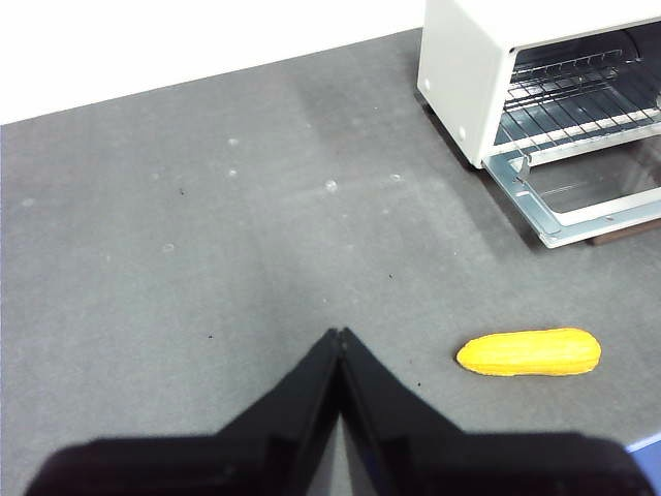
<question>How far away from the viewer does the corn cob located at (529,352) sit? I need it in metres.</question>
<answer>I'd say 0.452 m.</answer>
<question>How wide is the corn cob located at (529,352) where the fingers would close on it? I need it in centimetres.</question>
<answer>Approximately 4.4 cm.</answer>
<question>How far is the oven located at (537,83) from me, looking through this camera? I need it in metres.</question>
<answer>About 0.739 m.</answer>
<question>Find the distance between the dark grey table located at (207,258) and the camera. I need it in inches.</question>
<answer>It's roughly 23.2 in from the lens.</answer>
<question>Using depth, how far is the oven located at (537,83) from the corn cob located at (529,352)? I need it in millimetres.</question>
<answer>They're about 478 mm apart.</answer>
